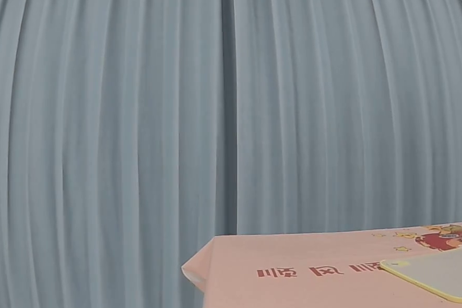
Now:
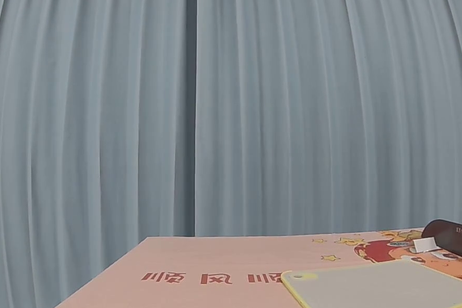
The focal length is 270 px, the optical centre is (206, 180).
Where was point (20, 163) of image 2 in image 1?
[48, 162]
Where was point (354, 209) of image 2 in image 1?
[385, 208]
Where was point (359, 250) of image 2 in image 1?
[420, 242]
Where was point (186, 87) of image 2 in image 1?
[225, 87]
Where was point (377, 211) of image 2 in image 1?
[404, 209]
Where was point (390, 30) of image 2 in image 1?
[414, 36]
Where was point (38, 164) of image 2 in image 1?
[69, 164]
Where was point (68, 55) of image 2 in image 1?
[100, 52]
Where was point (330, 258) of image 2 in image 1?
[402, 249]
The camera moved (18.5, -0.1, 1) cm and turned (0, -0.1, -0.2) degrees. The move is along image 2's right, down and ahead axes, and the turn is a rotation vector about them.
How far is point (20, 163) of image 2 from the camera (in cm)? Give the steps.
In image 1: (48, 162)
Lens distortion: too large to triangulate
Estimated depth ≈ 128.0 cm
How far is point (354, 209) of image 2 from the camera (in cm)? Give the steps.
In image 1: (385, 208)
Lens distortion: too large to triangulate
Estimated depth ≈ 116.6 cm
